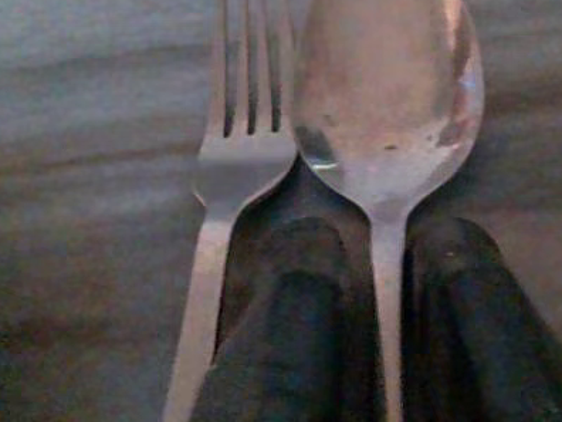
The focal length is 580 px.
Which one is farther, camera-wise: the surface at (202,88) or the surface at (426,193)? surface at (202,88)
How far away from the viewer does the surface at (19,399) sit? Report lengths in cm. Digits only. 10.0
How far is the surface at (443,57) from me, looking through this camera? Report lengths in cm. Digits only. 11.6
The surface at (105,293) — depth? Report lengths in cm. Digits only. 10.8
Can you tell how far the surface at (359,60) is from the camera? Report lengths in cm. Digits only. 12.1
From this vantage point, how far off is the surface at (390,117)? Report lengths in cm. Digits only. 11.7
Distance between the surface at (426,193) and the surface at (359,60) please
Report lengths in cm. Digits only. 3.3
